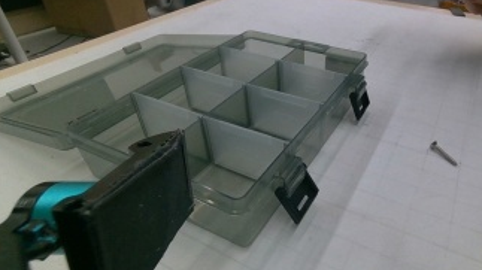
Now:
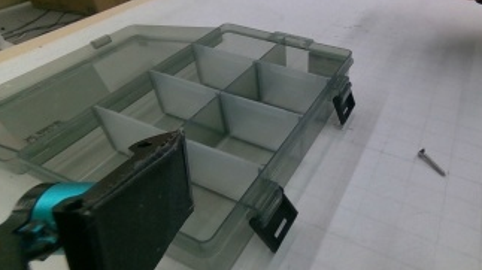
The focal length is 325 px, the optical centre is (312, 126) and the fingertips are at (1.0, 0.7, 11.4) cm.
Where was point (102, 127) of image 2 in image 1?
[137, 114]
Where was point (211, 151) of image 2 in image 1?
[240, 130]
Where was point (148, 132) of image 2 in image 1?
[183, 115]
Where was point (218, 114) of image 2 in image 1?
[243, 103]
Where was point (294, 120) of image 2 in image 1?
[315, 107]
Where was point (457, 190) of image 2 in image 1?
[469, 178]
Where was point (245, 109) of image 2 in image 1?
[268, 99]
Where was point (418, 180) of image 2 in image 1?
[431, 168]
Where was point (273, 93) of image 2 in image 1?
[294, 89]
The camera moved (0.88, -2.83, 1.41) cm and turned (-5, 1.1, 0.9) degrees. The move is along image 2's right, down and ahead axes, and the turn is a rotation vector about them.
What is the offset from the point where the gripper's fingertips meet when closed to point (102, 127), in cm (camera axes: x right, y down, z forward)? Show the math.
In image 1: (137, 114)
Lens distortion: small
With the camera's turn undone = (137, 114) rotated by (5, -1.1, -0.9) degrees = (127, 88)
Disparity in y = 88 - 127 = -39 px
Pixels from centre = 88 - 126 = -38 px
Depth = (focal length · move down - pixels from centre · move ahead) / disparity = (325 · (-2.83) - (-38) · 1.41) / (-39) = (-919.75 - (-53.58)) / (-39) = -866.17 / (-39) = 22.2 cm
Right of the camera ≈ -14.5 cm
Down from the camera ≈ 0.0 cm
Offset = (right, down, depth) - fingertips = (-14.5, 0.0, 22.2) - (1.0, 0.7, 11.4) = (-15.5, -0.7, 10.8) cm
If I closed now, would that point be between the fingertips? no
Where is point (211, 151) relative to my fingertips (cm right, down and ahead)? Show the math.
In image 1: (240, 130)
Lens distortion: small
With the camera's turn undone = (240, 130) rotated by (5, -1.1, -0.9) degrees = (233, 103)
Disparity in y = 103 - 151 = -48 px
Pixels from centre = 103 - 126 = -23 px
Depth = (focal length · move down - pixels from centre · move ahead) / disparity = (325 · (-2.83) - (-23) · 1.41) / (-48) = (-919.75 - (-32.43)) / (-48) = -887.32 / (-48) = 18.5 cm
Right of the camera = (x - centre x) · depth / focal length = (211 - 312) · 18.5 / 325 = -5.7 cm
Down from the camera = (y - centre y) · depth / focal length = (151 - 126) · 18.5 / 325 = 1.4 cm
Offset = (right, down, depth) - fingertips = (-5.7, 1.4, 18.5) - (1.0, 0.7, 11.4) = (-6.7, 0.7, 7.1) cm
If I closed now, would that point be between the fingertips? no
